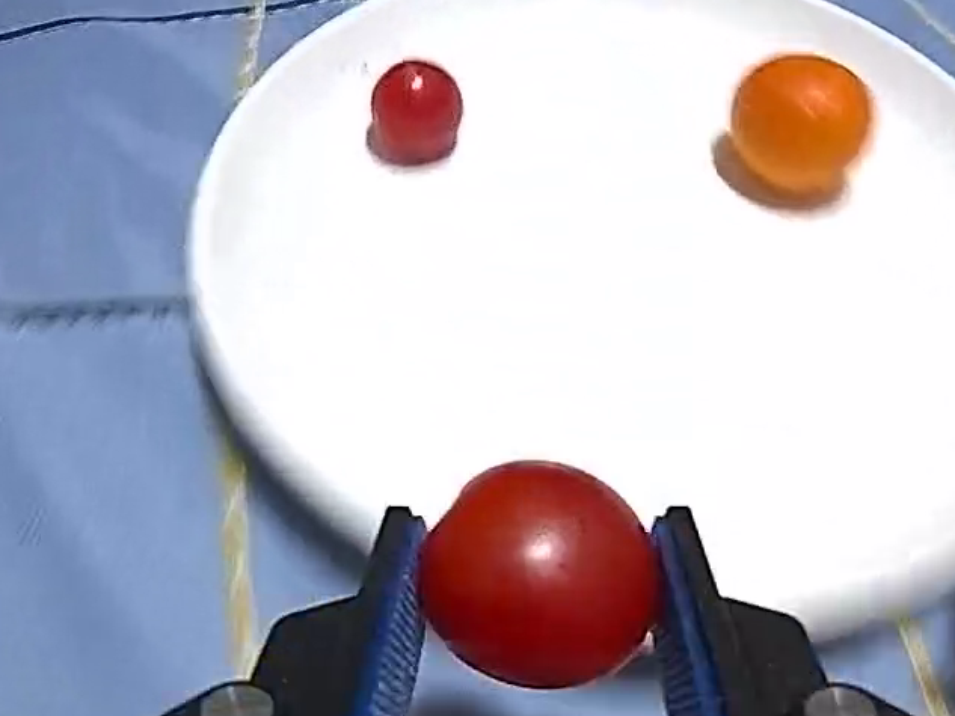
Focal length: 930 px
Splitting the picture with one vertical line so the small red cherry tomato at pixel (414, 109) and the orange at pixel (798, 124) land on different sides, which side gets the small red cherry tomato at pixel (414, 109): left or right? left
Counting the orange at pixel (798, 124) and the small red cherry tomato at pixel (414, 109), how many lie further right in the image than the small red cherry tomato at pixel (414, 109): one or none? one
